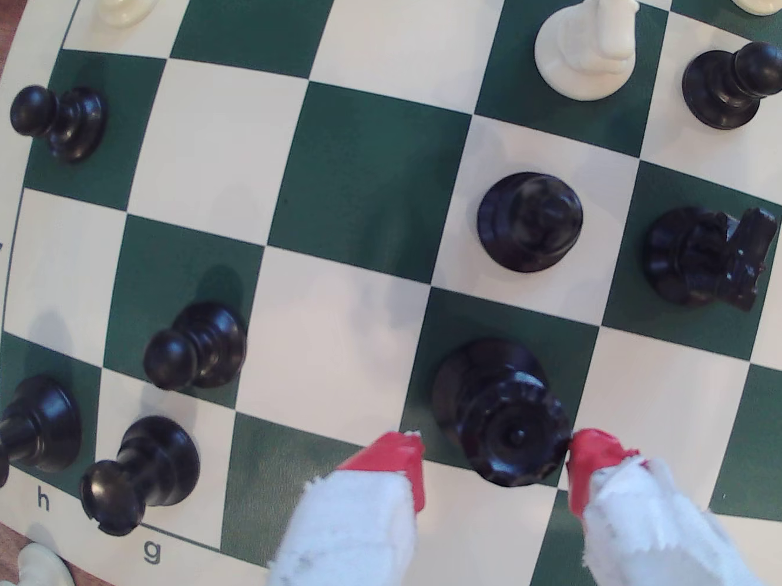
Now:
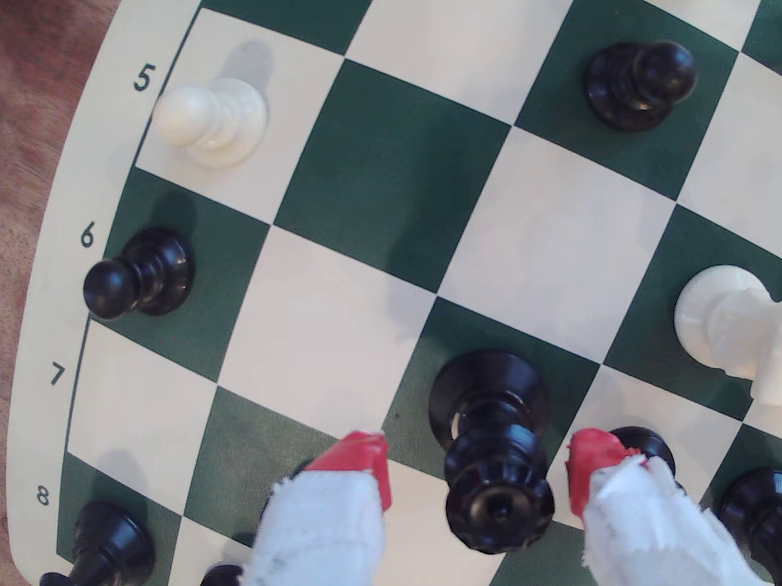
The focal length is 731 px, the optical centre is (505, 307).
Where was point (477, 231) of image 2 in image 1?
[341, 21]
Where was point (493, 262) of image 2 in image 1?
[358, 43]
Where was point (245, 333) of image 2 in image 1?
[149, 158]
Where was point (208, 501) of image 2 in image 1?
[124, 344]
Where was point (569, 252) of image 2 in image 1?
[425, 22]
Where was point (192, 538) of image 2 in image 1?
[113, 393]
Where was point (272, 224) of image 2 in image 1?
[170, 59]
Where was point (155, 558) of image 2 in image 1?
[81, 428]
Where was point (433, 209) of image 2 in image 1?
[301, 12]
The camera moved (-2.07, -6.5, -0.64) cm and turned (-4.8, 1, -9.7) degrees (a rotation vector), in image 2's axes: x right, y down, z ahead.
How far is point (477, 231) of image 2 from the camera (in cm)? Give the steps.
Match in image 1: (341, 21)
Lens distortion: too large to triangulate
Estimated depth ≈ 14.4 cm
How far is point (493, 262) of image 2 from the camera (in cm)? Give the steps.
Match in image 1: (358, 43)
Lens distortion: too large to triangulate
Estimated depth ≈ 14.6 cm
